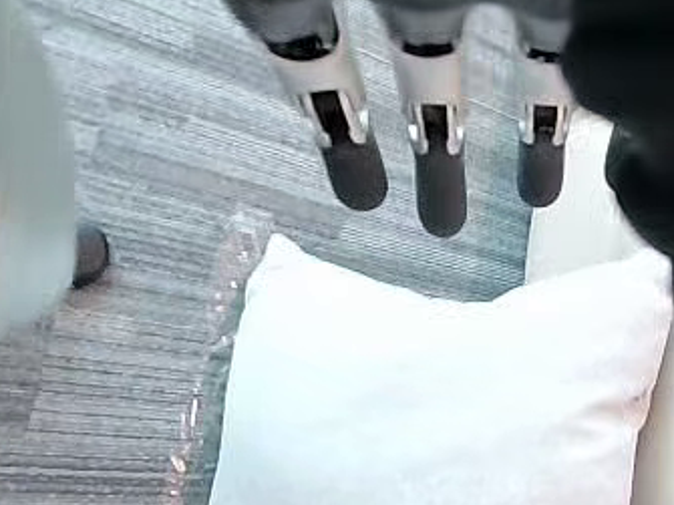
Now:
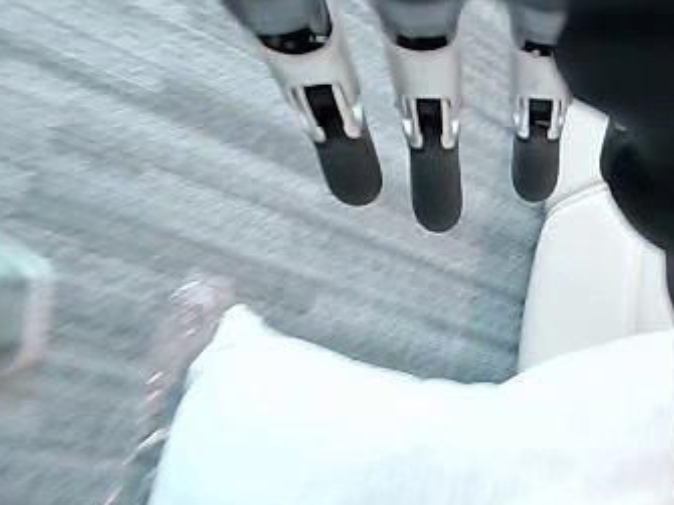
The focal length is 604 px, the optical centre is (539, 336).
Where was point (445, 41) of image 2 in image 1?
on the gripper
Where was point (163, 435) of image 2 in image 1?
[231, 339]
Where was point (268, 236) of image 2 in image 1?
[295, 170]
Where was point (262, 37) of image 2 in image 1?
on the gripper
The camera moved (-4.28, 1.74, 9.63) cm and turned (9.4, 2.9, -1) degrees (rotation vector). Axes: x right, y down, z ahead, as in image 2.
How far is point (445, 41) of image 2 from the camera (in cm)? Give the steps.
In image 1: it moves with the camera, so can't triangulate
Depth ≈ 14.1 cm
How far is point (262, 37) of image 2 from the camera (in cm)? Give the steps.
In image 1: it moves with the camera, so can't triangulate
Depth ≈ 11.9 cm
